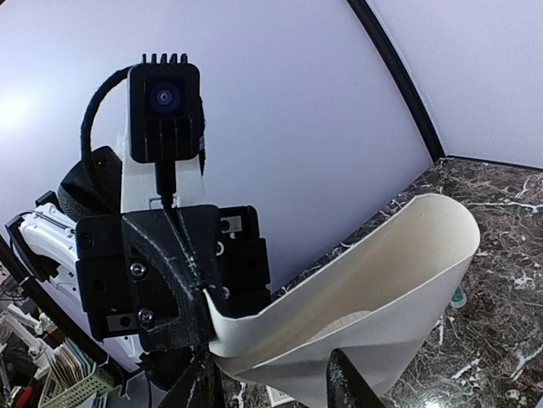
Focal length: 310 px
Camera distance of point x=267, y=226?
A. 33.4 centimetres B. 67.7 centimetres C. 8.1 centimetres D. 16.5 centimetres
B
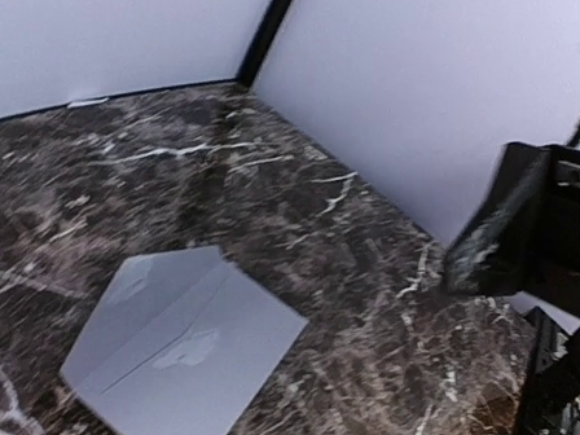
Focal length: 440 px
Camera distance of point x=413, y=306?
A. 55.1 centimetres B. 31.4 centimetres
A
